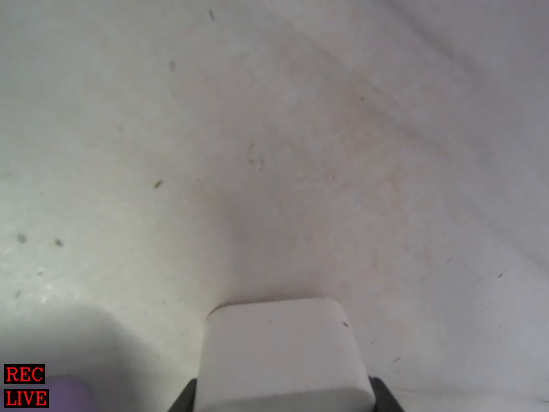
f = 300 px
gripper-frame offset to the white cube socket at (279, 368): left: 0.3 centimeters / up: 2.1 centimeters / back: 0.8 centimeters
